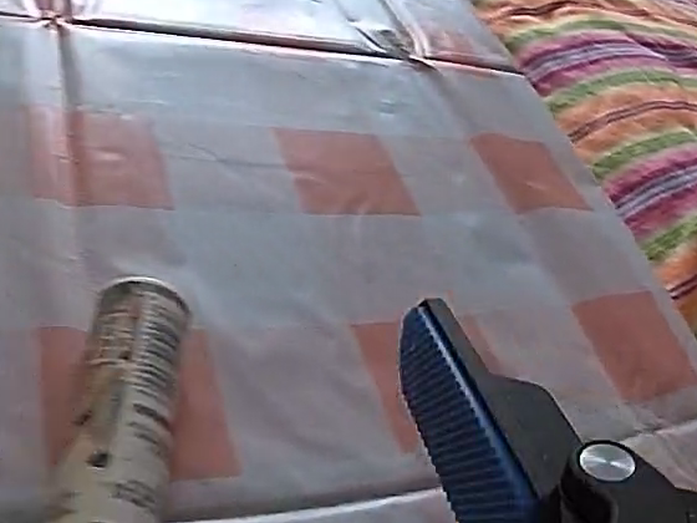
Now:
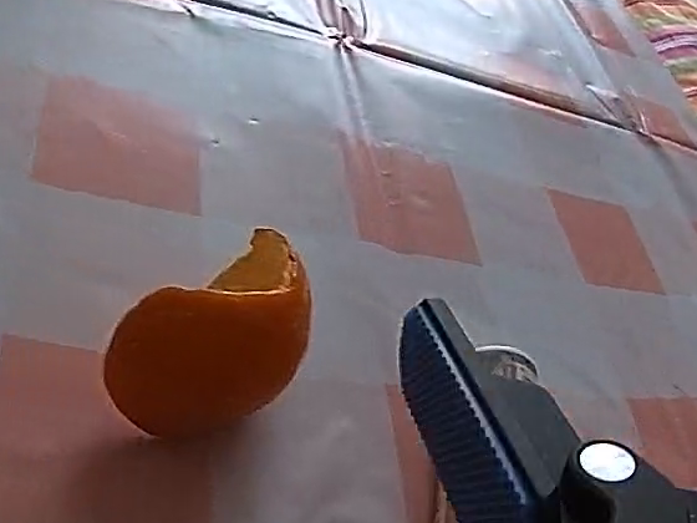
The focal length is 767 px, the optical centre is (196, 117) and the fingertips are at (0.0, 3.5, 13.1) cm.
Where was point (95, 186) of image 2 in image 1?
out of view
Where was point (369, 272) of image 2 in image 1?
[35, 226]
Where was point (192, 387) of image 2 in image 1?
out of view
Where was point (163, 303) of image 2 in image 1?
out of view
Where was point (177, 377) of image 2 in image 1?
out of view
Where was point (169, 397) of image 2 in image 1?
out of view
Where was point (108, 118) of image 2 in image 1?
out of view
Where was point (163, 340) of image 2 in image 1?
out of view
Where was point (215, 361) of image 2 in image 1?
out of view
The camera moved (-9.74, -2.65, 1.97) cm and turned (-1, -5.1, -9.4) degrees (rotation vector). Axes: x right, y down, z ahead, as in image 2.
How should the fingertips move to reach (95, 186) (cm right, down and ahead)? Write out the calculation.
Match in image 1: out of view, so can't triangulate
Depth ≈ 24.4 cm
Right of the camera = (x − centre x) × depth ÷ focal length = (95 − 196) × 24.4 ÷ 767 = -3.2 cm
Down from the camera = (y − centre y) × depth ÷ focal length = (186 − 117) × 24.4 ÷ 767 = 2.2 cm
Offset = (right, down, depth) − fingertips = (-3.2, 2.2, 24.4) − (0.0, 3.5, 13.1) = (-3.2, -1.3, 11.3) cm
Would the fingertips close on that exact spot? no
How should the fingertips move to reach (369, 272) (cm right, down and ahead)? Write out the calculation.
Match in image 1: (35, 226)
Lens distortion: small
Without the rotation = (35, 226) rotated by (1, 5.1, 9.4) degrees = (91, 189)
Shift in x = 91 − 369 = -278 px
Pixels from centre = 91 − 196 = -105 px
Depth = (focal length × move right − pixels from centre × move ahead) ÷ shift = (767 × (-9.74) − (-105) × 1.97) ÷ (-278) = (-7470.58 − (-206.85)) ÷ (-278) = -7263.73 ÷ (-278) = 26.1 cm
Right of the camera ≈ 6.1 cm
Down from the camera ≈ 5.4 cm
Offset = (right, down, depth) − fingertips = (6.1, 5.4, 26.1) − (0.0, 3.5, 13.1) = (6.1, 1.9, 13.0) cm
Would the fingertips close on that exact spot? no
